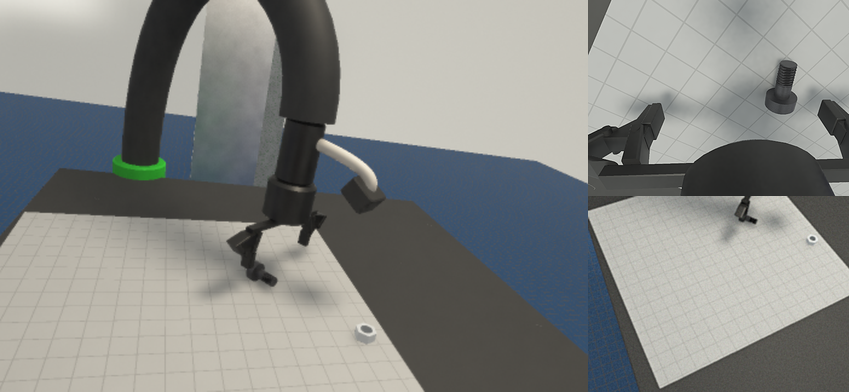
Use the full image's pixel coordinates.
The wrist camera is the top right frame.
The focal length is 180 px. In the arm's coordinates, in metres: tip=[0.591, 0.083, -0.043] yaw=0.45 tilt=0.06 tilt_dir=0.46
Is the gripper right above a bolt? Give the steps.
Bolt: at (783, 90)
Spot straight below the gripper: (737, 88)
Offset right in the image ≈ 0.030 m
Offset up in the image ≈ 0.008 m
Image right, in the arm's axes = (cos(yaw), sin(yaw)) = (cos(0.45), sin(0.45)) = (0.900, 0.435)
Image up, in the arm's axes = (-sin(yaw), cos(yaw)) = (-0.435, 0.900)
Move = offset right × image right + offset up × image up = 0.030 × (0.900, 0.435) + 0.008 × (-0.435, 0.900) = (0.024, 0.020) m
Goal = tip + move = (0.591, 0.083) + (0.024, 0.020) = (0.615, 0.103) m
Length of the move = √(0.024² + 0.020²) = 0.031 m
Lined up (within 0.02 m)? 0.031 ≥ 0.02, so no
